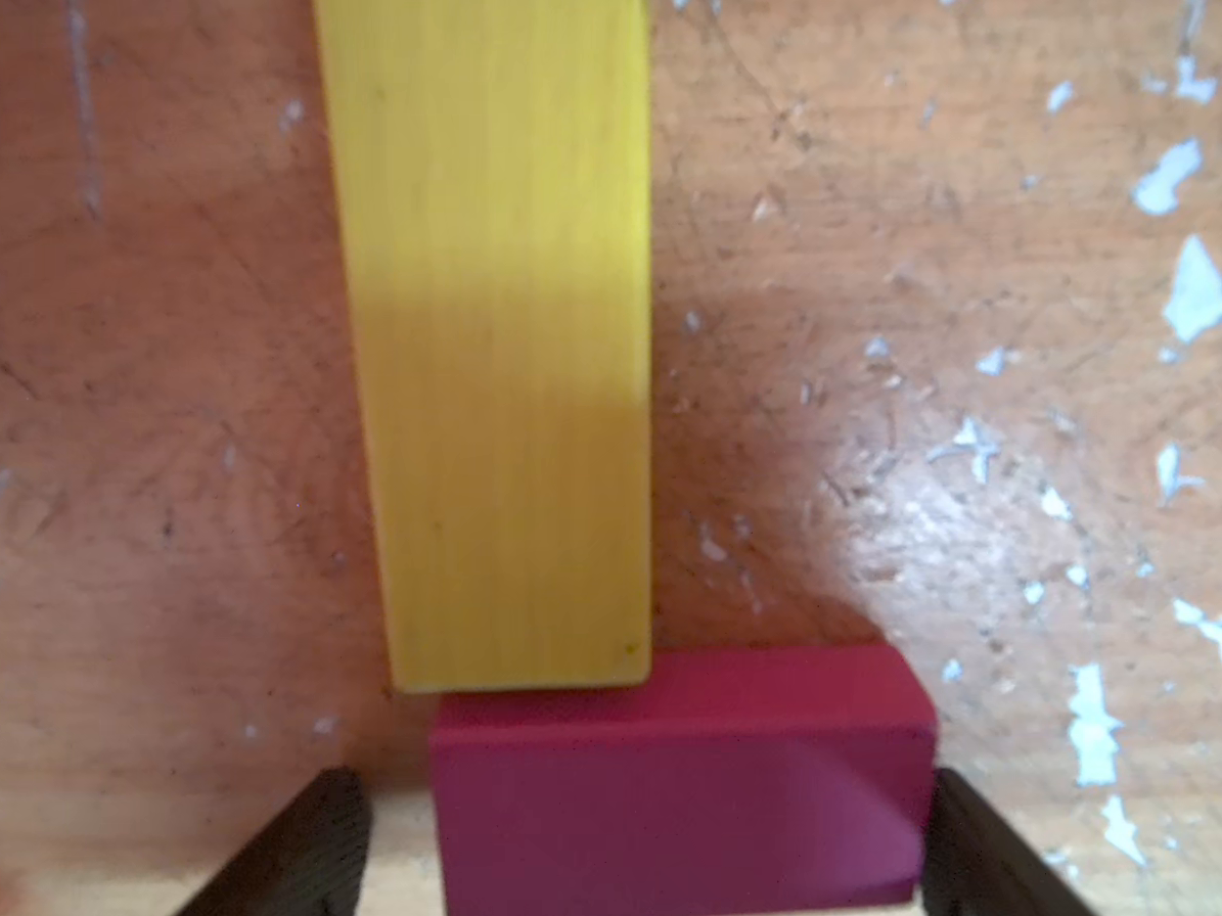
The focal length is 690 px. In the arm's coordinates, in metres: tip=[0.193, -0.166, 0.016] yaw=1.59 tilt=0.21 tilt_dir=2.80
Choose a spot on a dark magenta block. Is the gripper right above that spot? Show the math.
Dark magenta block: pixel (676, 792)
Where the gripper would land: (634, 803)
Gap right in the image ~ 0.004 m
Gap up in the image ~ 0.013 m
Image right, in the arm's axes = (cos(yaw), sin(yaw)) = (cos(1.59), sin(1.59)) = (-0.019, 1.000)
Image up, in the arm's axes = (-sin(yaw), cos(yaw)) = (-1.000, -0.019)
Move = gap right * image right + gap up * image up = 0.004 * (-0.019, 1.000) + 0.013 * (-1.000, -0.019) = (-0.013, 0.004) m
Goal = tip + move = (0.193, -0.166) + (-0.013, 0.004) = (0.180, -0.162) m
Distance to move = sqrt((-0.013)**2 + 0.004**2) = 0.014 m
Lined up (within 0.02 m)? 0.014 < 0.02, so yes
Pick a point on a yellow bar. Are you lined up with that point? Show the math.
Yellow bar: pixel (502, 244)
Where the gripper would land: (634, 803)
Gap right in the image ~ -0.014 m
Gap up in the image ~ 0.071 m
Image right, in the arm's axes = (cos(yaw), sin(yaw)) = (cos(1.59), sin(1.59)) = (-0.019, 1.000)
Image up, in the arm's axes = (-sin(yaw), cos(yaw)) = (-1.000, -0.019)
Move = gap right * image right + gap up * image up = -0.014 * (-0.019, 1.000) + 0.071 * (-1.000, -0.019) = (-0.071, -0.015) m
Goal = tip + move = (0.193, -0.166) + (-0.071, -0.015) = (0.122, -0.181) m
Distance to move = sqrt((-0.071)**2 + (-0.015)**2) = 0.073 m
Lined up (within 0.02 m)? 0.073 >= 0.02, so no
